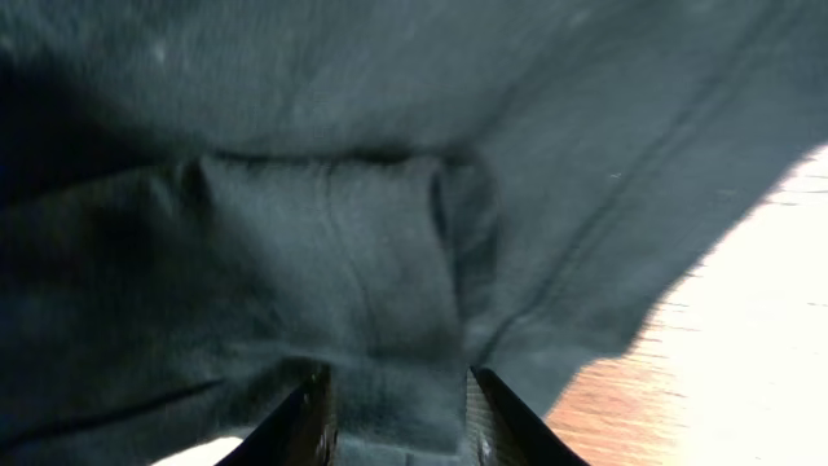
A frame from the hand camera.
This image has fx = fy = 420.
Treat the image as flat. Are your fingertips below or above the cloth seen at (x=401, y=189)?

below

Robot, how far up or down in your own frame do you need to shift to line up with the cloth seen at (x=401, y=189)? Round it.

up by 4cm

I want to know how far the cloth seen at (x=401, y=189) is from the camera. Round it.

approximately 9cm

